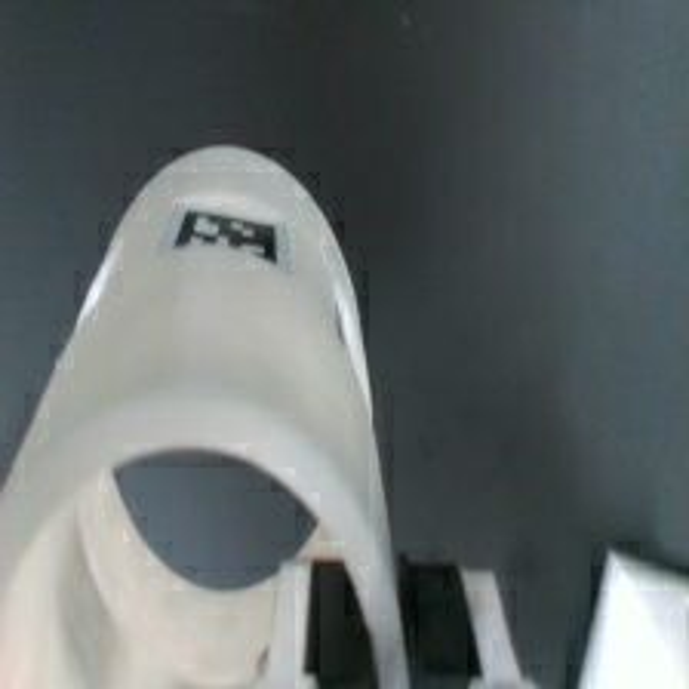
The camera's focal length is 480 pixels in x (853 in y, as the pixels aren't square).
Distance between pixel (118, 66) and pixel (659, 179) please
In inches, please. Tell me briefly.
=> approx 9.1 inches
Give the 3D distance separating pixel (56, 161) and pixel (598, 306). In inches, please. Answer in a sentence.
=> I'd say 9.4 inches.
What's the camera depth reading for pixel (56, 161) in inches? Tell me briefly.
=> Roughly 8.1 inches from the viewpoint.
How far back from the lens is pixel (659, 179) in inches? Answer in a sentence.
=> The depth is 8.3 inches.
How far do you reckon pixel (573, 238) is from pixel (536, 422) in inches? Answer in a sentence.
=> That's roughly 1.9 inches.
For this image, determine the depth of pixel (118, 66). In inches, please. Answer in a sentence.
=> The camera is 8.0 inches from pixel (118, 66).
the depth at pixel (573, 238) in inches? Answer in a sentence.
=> I'd estimate 8.4 inches.
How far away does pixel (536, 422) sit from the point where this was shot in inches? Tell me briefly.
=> 8.8 inches.
